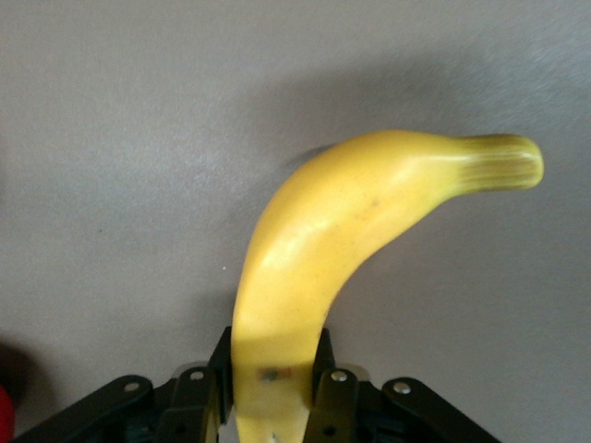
1. State how much farther from the camera the spot at column 126, row 265 is than the banana at column 342, row 222.
Just about 4.9 centimeters.
2. What's the camera depth reading for the spot at column 294, row 139?
Maybe 14.2 centimeters.
3. How far into the scene is the spot at column 444, row 170, counting from the camera?
Depth: 11.4 centimeters.
